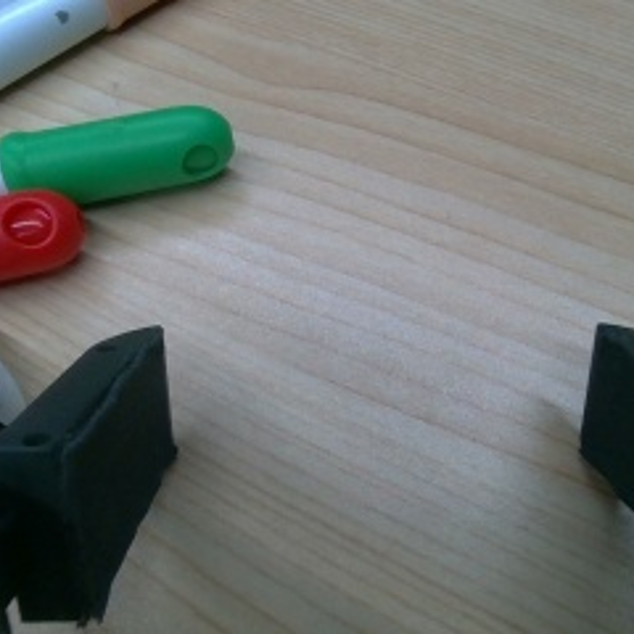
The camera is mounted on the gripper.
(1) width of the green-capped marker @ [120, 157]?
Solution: 1.5 centimetres
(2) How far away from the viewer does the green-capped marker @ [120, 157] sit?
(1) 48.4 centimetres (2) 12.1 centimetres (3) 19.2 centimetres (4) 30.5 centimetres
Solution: 2
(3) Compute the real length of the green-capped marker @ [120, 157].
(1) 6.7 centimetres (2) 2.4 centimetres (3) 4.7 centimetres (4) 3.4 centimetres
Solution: 3
